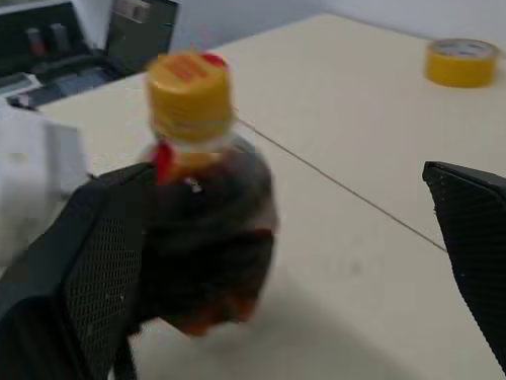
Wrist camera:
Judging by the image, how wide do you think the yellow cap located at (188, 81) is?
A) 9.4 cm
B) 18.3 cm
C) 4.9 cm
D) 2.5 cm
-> D
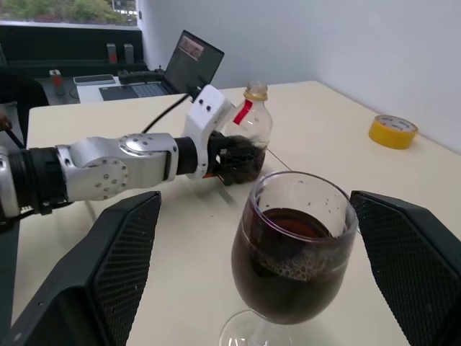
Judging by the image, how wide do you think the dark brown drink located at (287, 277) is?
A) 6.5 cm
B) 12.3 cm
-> A
